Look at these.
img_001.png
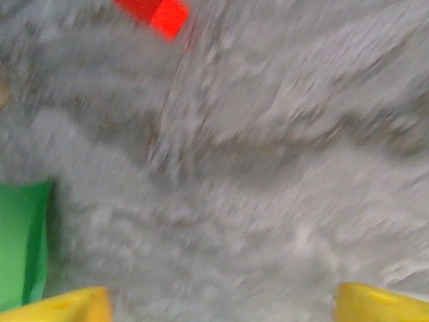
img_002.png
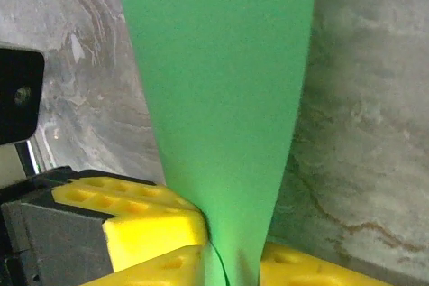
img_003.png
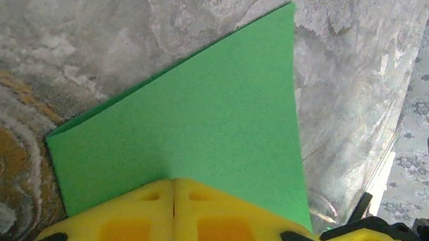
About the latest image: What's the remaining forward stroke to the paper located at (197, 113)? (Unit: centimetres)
1.0cm
